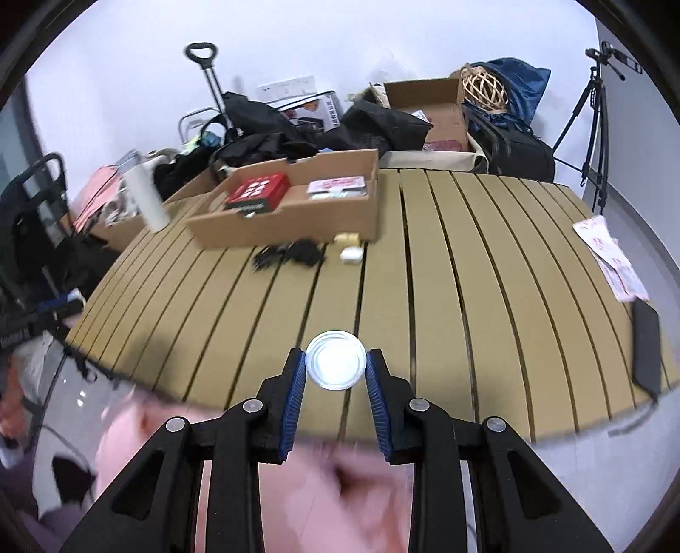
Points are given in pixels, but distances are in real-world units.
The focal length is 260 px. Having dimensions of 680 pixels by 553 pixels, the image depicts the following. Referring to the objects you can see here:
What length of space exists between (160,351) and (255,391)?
0.17 m

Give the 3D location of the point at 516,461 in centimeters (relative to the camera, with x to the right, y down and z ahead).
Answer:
(4.9, 4.7, 4.6)

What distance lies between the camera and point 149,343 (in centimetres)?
30.2

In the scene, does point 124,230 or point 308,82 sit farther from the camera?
point 308,82

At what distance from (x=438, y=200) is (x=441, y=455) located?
0.44 metres

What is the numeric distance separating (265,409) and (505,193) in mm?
542

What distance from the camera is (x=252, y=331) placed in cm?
29.2

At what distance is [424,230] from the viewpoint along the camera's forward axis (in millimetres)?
366

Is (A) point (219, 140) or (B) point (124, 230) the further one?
(A) point (219, 140)

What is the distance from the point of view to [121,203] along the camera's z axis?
27.04 inches

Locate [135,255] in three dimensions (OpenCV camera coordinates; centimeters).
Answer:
(-48.4, -8.0, 49.4)

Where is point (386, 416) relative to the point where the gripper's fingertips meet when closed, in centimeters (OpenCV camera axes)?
(1.5, 0.4, -5.5)

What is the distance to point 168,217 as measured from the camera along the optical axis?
1.821 ft

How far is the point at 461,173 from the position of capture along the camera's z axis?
486 mm

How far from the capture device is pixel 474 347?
23.1 cm

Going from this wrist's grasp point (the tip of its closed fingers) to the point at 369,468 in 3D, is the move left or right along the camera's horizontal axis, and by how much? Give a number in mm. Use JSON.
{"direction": "right", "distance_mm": 26}

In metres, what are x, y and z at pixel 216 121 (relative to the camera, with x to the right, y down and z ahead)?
(-0.474, -0.664, 0.804)

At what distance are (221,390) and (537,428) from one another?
31.7cm

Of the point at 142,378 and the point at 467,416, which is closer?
the point at 467,416

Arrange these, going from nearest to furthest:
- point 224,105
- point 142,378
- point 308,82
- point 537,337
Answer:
point 537,337 → point 142,378 → point 224,105 → point 308,82

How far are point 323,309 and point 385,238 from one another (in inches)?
5.71

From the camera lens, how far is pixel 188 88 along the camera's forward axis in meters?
0.81

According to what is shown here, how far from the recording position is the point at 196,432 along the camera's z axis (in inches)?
2.51

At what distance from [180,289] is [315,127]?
81.2cm

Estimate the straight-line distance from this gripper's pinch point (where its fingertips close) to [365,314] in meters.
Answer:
0.16

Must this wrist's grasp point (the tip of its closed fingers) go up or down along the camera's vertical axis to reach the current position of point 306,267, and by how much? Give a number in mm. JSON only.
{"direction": "up", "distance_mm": 64}

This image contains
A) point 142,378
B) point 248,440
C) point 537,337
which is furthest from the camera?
point 142,378
